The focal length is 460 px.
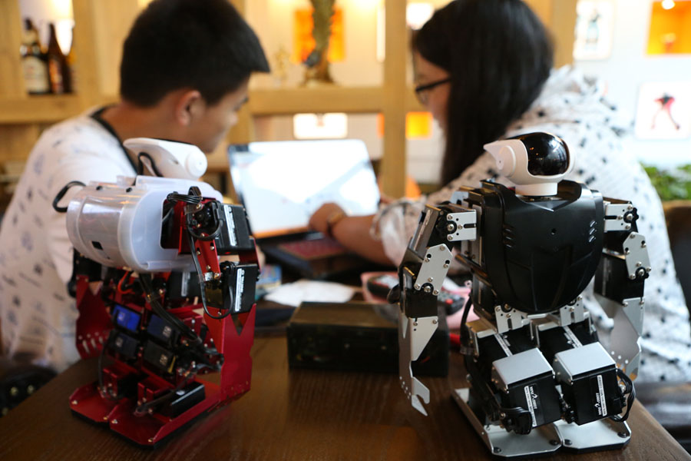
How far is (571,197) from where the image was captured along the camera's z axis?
1.80ft

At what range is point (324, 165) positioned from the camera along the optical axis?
149 cm

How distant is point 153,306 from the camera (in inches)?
22.9

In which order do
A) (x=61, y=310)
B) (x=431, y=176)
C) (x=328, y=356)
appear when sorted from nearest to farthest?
(x=328, y=356) < (x=61, y=310) < (x=431, y=176)

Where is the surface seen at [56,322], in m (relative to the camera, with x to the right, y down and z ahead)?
(-0.67, 0.21, 1.05)

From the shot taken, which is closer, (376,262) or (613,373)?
(613,373)

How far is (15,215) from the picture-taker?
111 cm

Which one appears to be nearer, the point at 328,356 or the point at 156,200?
the point at 156,200

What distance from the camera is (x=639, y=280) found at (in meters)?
0.60

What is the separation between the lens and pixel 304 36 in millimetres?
2760

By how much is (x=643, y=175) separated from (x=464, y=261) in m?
0.64

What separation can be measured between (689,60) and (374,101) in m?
2.86

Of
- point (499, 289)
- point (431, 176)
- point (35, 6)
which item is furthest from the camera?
point (431, 176)

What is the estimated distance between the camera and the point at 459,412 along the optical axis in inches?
24.5

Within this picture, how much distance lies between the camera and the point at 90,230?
0.57 m

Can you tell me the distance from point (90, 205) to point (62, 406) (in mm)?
290

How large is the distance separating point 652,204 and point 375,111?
0.98 m

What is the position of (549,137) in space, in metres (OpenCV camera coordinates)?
(0.24, -0.11, 0.53)

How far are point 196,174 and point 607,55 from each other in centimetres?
384

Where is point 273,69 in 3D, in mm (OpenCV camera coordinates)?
(-316, -708, 2006)

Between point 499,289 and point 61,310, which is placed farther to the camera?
point 61,310

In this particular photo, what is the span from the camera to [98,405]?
2.04 feet

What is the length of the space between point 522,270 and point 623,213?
16 cm
